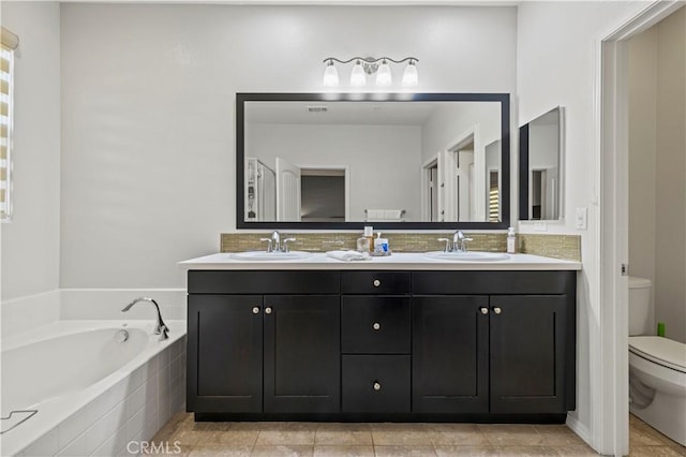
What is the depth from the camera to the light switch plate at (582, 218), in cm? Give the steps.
Edges: (581, 207), (581, 230)
Real span across the view ≈ 11.2 cm
Span in pixels = 230 − 207 = 23 px
Focal length ≈ 400 px
Distance from the camera = focal length × real span / span in pixels = 400 × 11.2 / 23 = 194.8 cm
